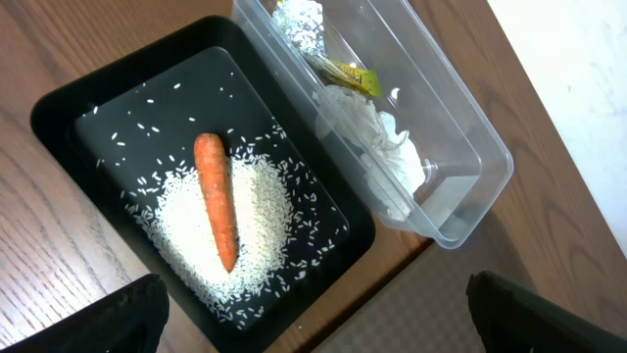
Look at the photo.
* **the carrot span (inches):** 5.0
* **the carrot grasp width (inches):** 0.9
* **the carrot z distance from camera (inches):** 11.3
